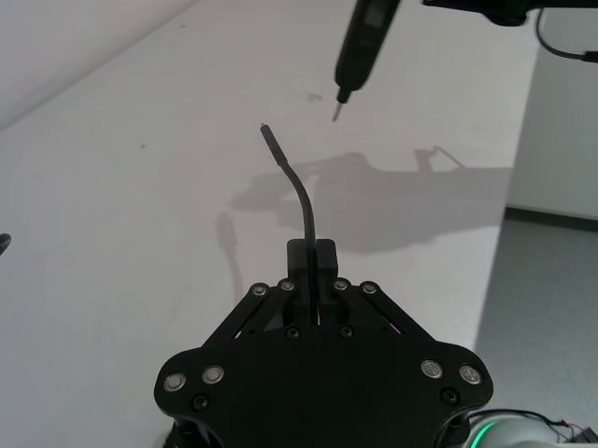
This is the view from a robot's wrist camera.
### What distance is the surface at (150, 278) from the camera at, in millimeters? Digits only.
270

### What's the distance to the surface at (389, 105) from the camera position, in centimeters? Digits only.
38.0

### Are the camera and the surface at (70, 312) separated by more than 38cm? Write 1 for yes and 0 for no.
0

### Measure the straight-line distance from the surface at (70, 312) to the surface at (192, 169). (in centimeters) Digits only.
15.5

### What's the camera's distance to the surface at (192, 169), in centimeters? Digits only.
34.3

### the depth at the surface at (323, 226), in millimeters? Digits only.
287

